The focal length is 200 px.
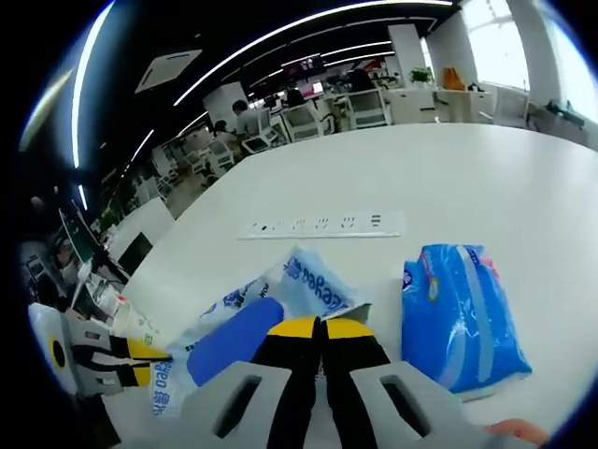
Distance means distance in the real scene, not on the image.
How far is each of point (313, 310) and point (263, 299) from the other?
0.053 m

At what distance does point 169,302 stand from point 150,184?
95.83 inches

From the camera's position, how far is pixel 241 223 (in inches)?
16.37

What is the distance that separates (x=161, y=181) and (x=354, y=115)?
4.572 m

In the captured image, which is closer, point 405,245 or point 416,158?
point 405,245

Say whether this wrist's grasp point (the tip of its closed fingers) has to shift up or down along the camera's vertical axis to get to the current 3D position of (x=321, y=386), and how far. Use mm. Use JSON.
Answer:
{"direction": "down", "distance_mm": 86}

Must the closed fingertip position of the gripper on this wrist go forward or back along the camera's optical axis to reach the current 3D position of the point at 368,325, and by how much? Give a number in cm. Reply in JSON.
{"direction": "forward", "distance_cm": 4.5}

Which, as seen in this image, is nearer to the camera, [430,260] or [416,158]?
[430,260]

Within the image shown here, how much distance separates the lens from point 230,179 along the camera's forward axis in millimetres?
757

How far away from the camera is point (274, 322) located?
130 mm

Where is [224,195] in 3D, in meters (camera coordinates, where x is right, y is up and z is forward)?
(-0.311, 0.108, 0.609)

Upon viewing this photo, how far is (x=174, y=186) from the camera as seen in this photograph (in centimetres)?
379.2

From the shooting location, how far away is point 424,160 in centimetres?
38.5

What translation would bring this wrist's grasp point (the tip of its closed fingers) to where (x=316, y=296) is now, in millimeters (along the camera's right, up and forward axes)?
(-12, 8, 4)

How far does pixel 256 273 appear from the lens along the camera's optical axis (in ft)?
0.915

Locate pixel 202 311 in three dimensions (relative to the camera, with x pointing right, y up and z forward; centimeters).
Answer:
(-17.6, -12.9, 24.7)

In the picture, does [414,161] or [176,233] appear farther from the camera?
[176,233]

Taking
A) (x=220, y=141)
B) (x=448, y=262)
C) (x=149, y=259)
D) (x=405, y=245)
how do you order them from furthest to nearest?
1. (x=220, y=141)
2. (x=149, y=259)
3. (x=405, y=245)
4. (x=448, y=262)

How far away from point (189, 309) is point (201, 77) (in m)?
4.363

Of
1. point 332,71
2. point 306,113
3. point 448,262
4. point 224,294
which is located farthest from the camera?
point 332,71

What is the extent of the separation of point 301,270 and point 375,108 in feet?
7.079

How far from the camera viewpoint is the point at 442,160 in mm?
366

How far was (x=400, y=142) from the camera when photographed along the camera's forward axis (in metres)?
0.509

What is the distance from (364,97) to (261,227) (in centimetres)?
200.7

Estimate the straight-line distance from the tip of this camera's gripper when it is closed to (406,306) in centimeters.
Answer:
6.8

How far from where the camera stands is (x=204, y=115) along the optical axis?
136.38 inches

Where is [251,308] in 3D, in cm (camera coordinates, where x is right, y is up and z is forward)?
(-5.4, -6.7, 14.9)
